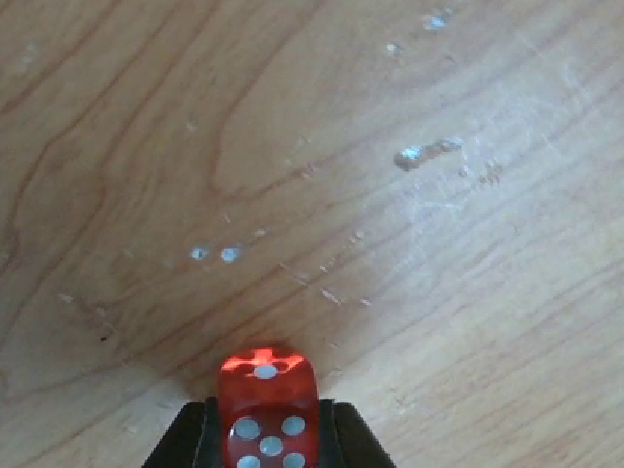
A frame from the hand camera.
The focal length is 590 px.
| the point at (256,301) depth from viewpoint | 4 inches |
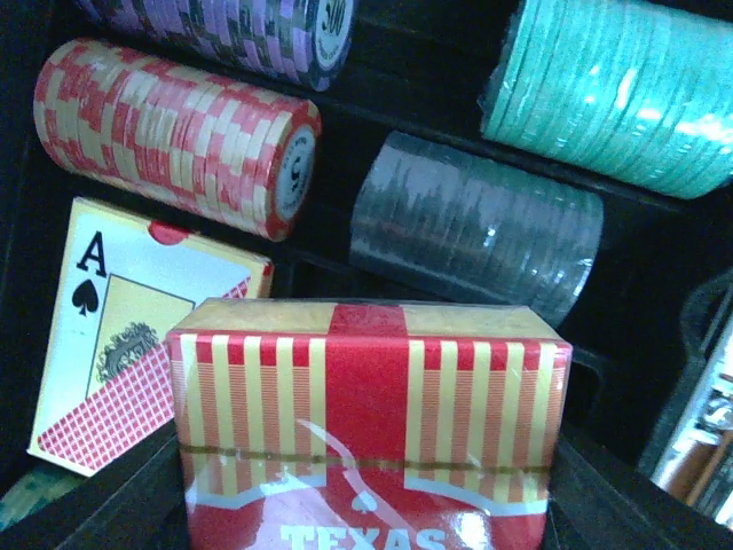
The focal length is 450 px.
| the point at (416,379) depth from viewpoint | 3 inches |
